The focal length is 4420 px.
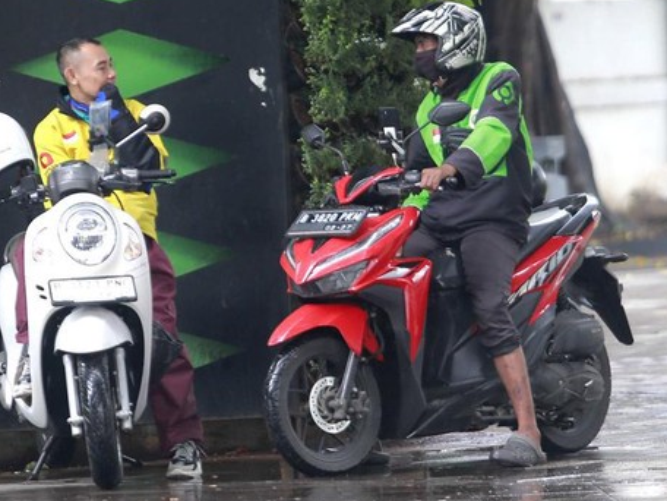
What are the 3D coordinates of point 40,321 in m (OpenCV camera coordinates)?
(-1.13, 0.27, 17.02)

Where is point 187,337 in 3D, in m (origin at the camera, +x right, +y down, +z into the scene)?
(-0.63, 0.38, 19.26)

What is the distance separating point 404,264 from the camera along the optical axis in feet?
57.7

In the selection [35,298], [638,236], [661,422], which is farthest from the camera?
[638,236]

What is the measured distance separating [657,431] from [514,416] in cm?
176

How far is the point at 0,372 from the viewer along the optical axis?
60.7ft

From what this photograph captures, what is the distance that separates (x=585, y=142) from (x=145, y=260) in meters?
31.8

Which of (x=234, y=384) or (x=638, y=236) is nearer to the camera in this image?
(x=234, y=384)

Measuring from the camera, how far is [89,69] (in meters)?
18.1

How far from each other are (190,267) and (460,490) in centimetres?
291

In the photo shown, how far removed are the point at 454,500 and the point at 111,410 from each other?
1.44 meters

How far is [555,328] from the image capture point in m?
18.6

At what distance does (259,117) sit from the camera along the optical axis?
1911 centimetres

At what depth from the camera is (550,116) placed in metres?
46.7

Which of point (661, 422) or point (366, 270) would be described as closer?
point (366, 270)

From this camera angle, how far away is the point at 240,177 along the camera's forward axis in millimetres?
19184

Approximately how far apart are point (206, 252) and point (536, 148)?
88.8 ft

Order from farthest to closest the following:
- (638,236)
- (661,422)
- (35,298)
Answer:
(638,236) > (661,422) > (35,298)

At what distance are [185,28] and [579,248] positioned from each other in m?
1.97

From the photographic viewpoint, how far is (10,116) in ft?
62.1

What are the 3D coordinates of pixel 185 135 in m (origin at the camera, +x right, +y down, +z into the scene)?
(-0.64, -0.50, 19.16)

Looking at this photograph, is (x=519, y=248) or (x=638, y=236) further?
(x=638, y=236)

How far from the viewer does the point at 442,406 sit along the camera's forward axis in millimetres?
17898
